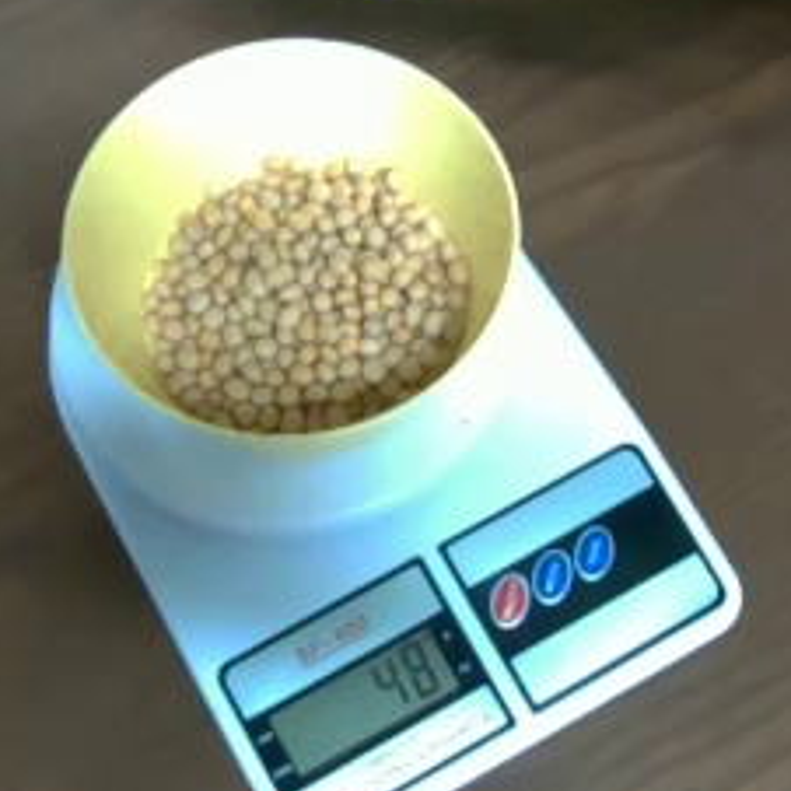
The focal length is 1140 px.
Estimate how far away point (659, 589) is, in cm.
33.4
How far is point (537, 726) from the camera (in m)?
0.324
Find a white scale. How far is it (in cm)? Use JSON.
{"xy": [407, 638], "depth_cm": 32.7}
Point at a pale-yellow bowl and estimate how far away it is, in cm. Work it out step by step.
Location: (313, 99)
Edge pixels: (95, 147), (481, 330)
Size in the image = sqrt((481 - 95)^2 + (330 - 147)^2) = 427 px
True size: about 11.6 cm
Depth = focal length * true size / size in the image = 1140 * 11.6 / 427 = 31.0 cm
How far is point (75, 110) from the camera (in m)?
0.411
